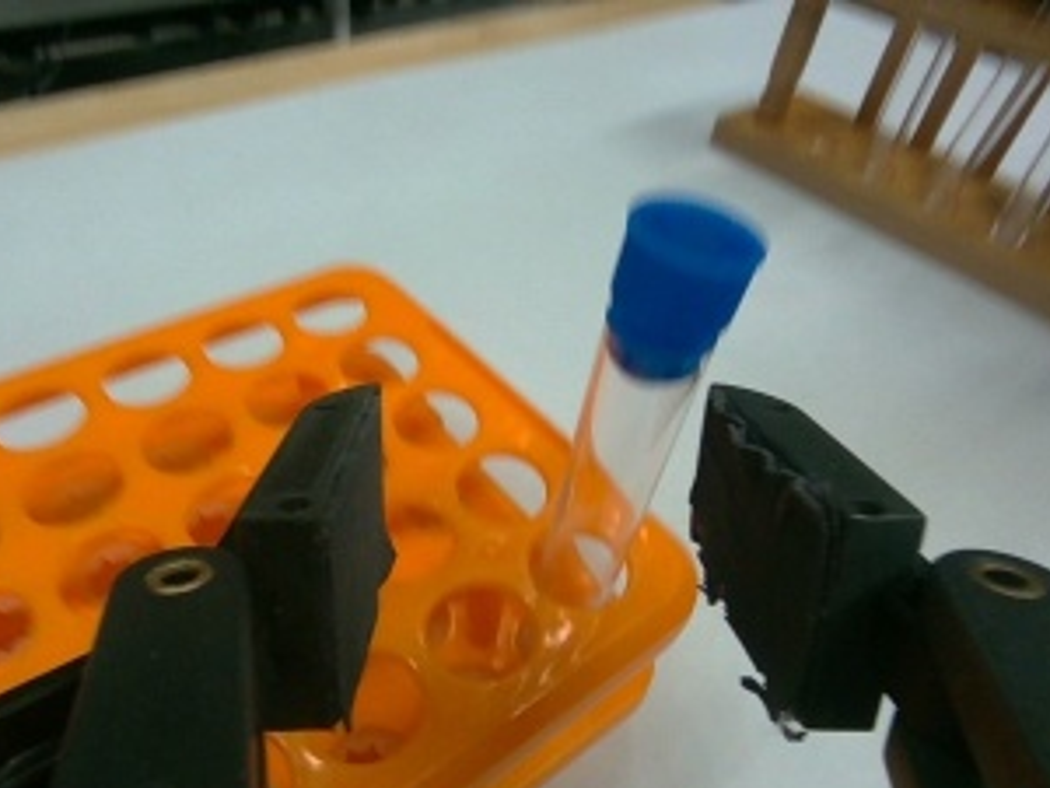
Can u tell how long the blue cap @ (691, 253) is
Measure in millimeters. About 22 mm.
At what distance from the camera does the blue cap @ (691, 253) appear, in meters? It's about 0.086 m away.
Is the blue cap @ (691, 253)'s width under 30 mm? Yes
